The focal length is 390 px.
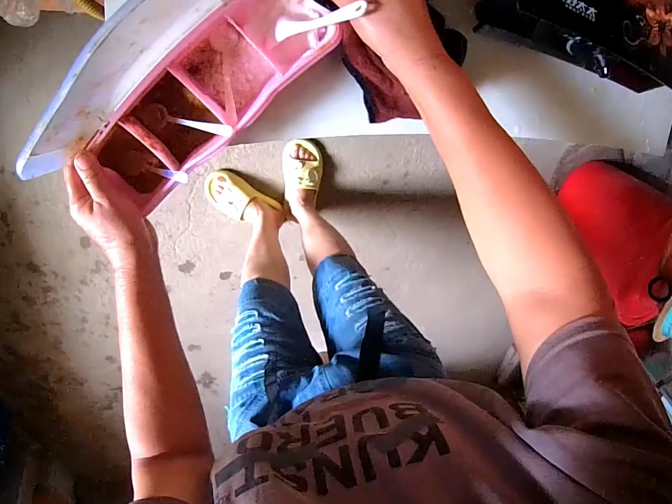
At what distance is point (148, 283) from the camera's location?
323 millimetres

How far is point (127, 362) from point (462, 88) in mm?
367

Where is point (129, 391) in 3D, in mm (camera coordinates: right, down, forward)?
(-199, 128, 318)

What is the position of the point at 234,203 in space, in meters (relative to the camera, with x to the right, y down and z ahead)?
(-0.285, -0.138, 1.067)

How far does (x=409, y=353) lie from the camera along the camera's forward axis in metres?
0.589

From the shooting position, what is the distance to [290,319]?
751 millimetres

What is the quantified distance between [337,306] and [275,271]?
237 millimetres

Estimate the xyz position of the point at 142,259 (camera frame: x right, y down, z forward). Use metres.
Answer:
(-0.171, 0.004, 0.316)

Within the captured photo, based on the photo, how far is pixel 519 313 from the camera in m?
0.284

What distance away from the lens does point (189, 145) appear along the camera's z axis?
1.099 feet

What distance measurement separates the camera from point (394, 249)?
137.3 centimetres

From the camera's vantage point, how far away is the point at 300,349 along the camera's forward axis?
2.265ft

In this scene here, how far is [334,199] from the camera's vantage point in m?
1.199

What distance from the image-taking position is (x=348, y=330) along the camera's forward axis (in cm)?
67.0

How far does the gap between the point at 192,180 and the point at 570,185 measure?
4.331 feet
